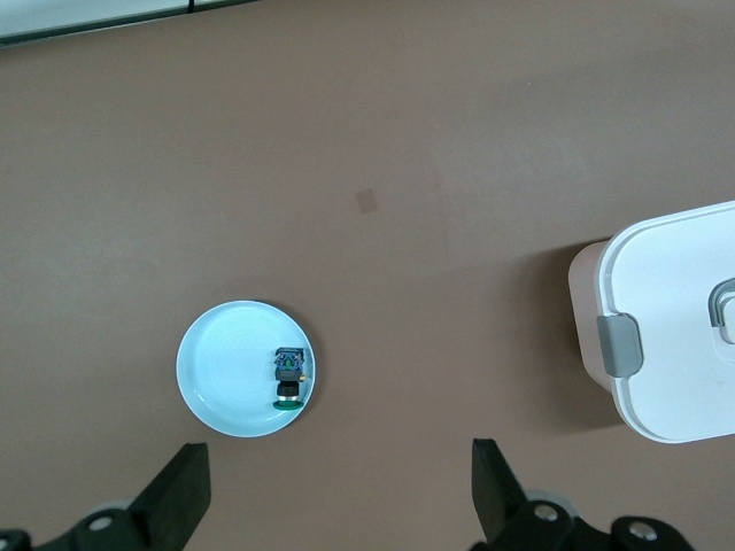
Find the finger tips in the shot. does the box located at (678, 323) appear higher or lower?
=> higher
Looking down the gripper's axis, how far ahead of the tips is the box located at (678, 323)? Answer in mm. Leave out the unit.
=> 283
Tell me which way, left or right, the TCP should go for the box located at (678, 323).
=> right
